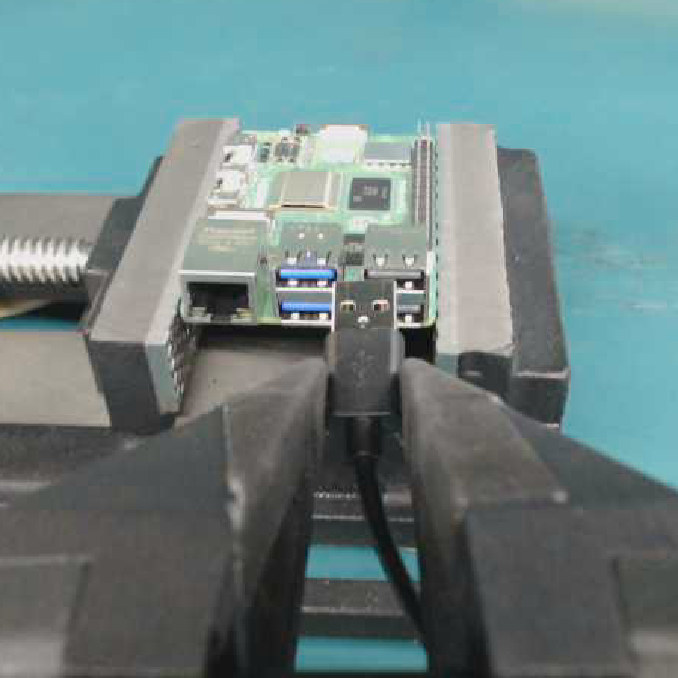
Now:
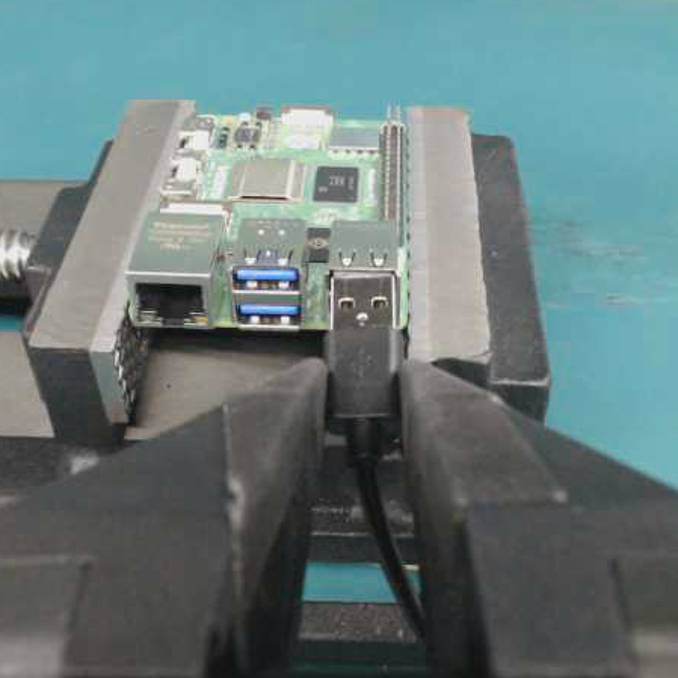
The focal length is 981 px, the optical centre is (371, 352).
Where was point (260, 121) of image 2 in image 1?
[299, 137]
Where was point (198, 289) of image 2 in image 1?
[244, 287]
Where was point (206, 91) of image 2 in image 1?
[248, 109]
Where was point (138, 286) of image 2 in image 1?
[189, 284]
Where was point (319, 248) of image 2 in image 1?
[354, 252]
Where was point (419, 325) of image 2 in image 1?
[446, 321]
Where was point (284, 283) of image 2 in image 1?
[323, 281]
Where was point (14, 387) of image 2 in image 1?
[73, 380]
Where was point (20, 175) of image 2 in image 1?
[72, 190]
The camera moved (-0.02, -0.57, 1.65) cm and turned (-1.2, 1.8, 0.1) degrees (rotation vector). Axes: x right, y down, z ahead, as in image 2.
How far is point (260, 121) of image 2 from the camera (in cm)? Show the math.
Same point in image 1: (299, 137)
Lens distortion: small
With the camera's turn undone = (299, 137) rotated by (1.2, -1.8, -0.1) degrees = (267, 115)
Disparity in x = 267 - 260 = 7 px, too small to triangulate
Estimated depth ≈ 25.7 cm
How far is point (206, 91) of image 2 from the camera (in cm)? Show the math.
Same point in image 1: (248, 109)
Lens distortion: small
With the camera's turn undone = (248, 109) rotated by (1.2, -1.8, -0.1) degrees = (215, 86)
Disparity in x = 215 - 206 = 9 px, too small to triangulate
Estimated depth ≈ 39.5 cm
